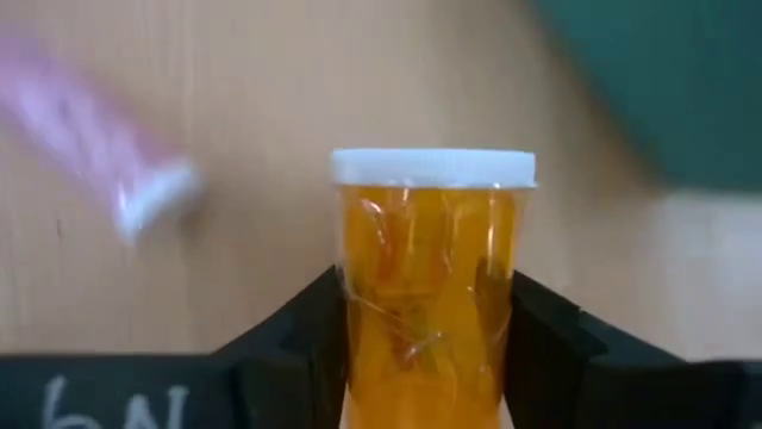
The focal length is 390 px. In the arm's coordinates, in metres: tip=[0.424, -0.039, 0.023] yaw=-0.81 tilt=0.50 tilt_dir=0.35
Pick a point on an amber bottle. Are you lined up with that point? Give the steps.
Amber bottle: at (431, 286)
Going straight down, the gripper lands at: (417, 279)
Offset right in the picture ≈ -0.007 m, after correcting for the viewing angle (in raw pixels, the point is right of the landing spot)
Offset up in the picture ≈ 0.001 m
Picture right, in the arm's axes = (cos(yaw), sin(yaw)) = (cos(-0.81), sin(-0.81)) = (0.689, -0.724)
Picture up, in the arm's axes = (-sin(yaw), cos(yaw)) = (0.724, 0.689)
Move = offset right × picture right + offset up × picture up = -0.007 × (0.689, -0.724) + 0.001 × (0.724, 0.689) = (-0.004, 0.006) m
Goal = tip + move = (0.424, -0.039) + (-0.004, 0.006) = (0.420, -0.033) m
Distance to move = √((-0.004)² + 0.006²) = 0.007 m
Lined up (within 0.02 m)? 0.007 < 0.02, so yes
